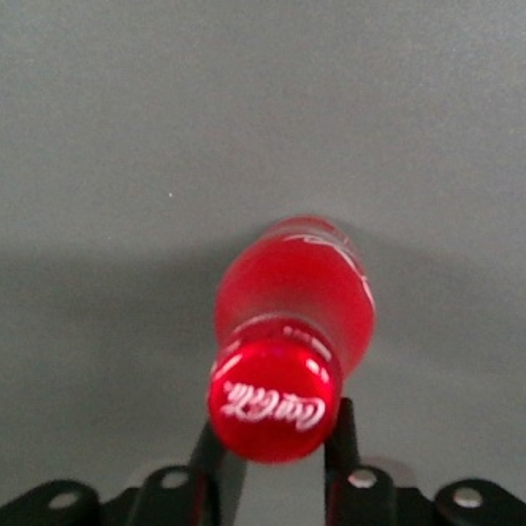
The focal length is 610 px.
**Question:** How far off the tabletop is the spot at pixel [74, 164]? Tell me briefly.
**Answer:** Measured up from the tabletop, the spot at pixel [74, 164] is at 0.0 cm.

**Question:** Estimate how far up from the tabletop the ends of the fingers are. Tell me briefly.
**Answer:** The tool tip's height over the tabletop is 15.5 cm.

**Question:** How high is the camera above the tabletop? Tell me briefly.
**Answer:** The lens's height over the tabletop is 30.2 cm.

